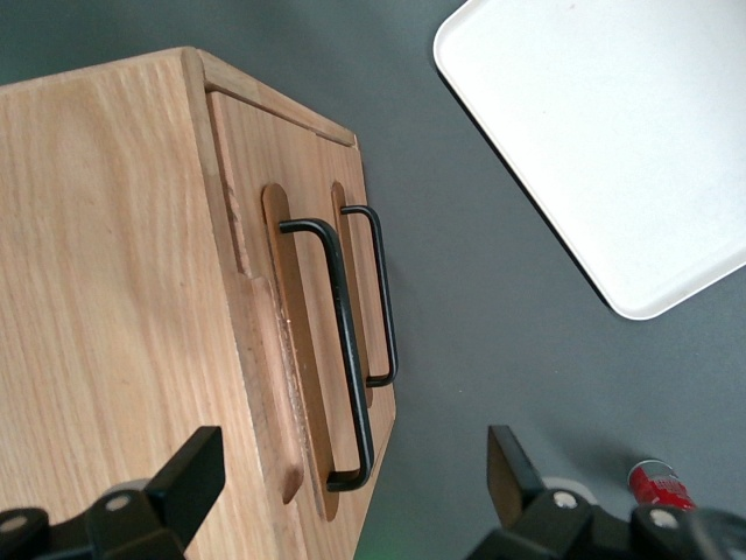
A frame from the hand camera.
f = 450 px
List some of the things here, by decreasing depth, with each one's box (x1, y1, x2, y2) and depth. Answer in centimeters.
red can: [628, 460, 696, 510], 48.9 cm
white tray: [434, 0, 746, 320], 45.4 cm
wooden cabinet: [0, 49, 395, 559], 21.8 cm

